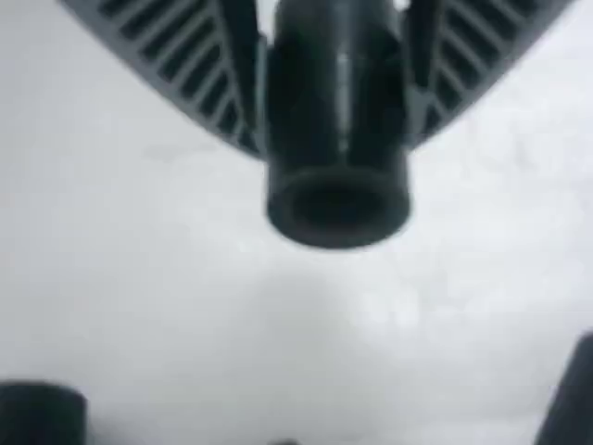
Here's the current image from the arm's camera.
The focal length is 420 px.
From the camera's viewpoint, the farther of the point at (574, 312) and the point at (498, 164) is the point at (574, 312).
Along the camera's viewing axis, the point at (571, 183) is 155 millimeters out.
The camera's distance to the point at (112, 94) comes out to 151 millimeters.
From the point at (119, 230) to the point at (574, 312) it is 197 millimeters.
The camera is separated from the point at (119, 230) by 177 millimeters.
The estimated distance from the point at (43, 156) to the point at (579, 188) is 203 millimeters.
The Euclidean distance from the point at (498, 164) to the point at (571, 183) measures 29 millimeters.
